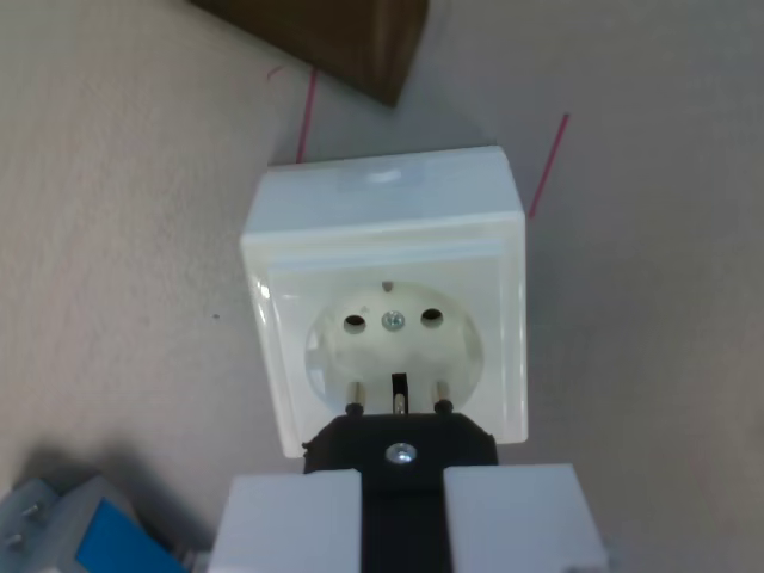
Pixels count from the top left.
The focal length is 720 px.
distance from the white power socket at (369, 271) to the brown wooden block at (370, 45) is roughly 0.057 m
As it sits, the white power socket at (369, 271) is 0.053 m tall.
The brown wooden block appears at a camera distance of 0.171 m.
